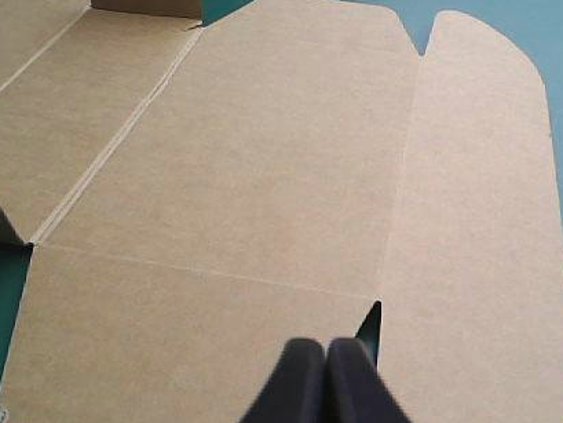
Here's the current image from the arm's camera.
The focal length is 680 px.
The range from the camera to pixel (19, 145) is 43.6 centimeters.
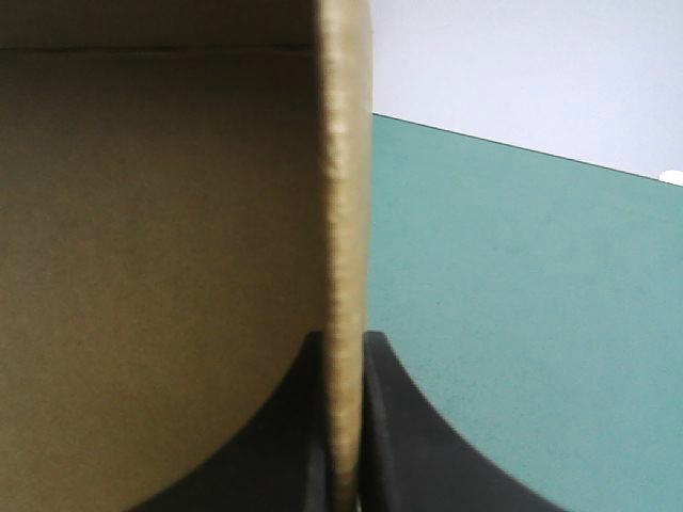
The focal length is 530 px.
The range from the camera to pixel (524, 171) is 59.0 centimeters.
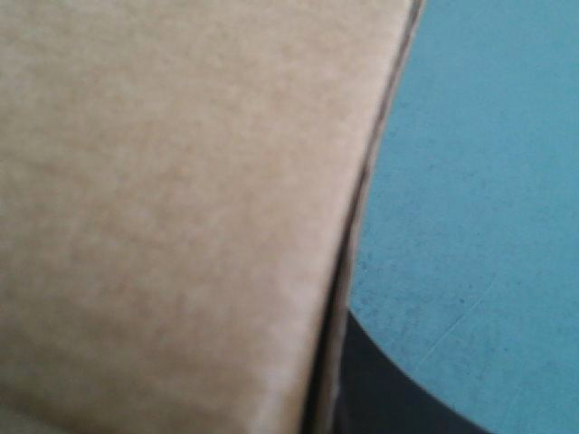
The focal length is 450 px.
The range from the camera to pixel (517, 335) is 22.7 centimeters.
